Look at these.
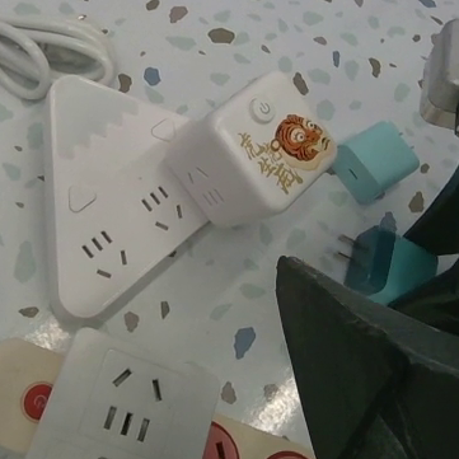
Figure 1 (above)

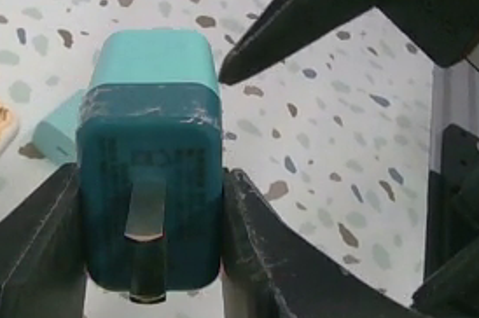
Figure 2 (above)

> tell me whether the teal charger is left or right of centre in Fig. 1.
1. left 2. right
2
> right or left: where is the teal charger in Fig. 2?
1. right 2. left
2
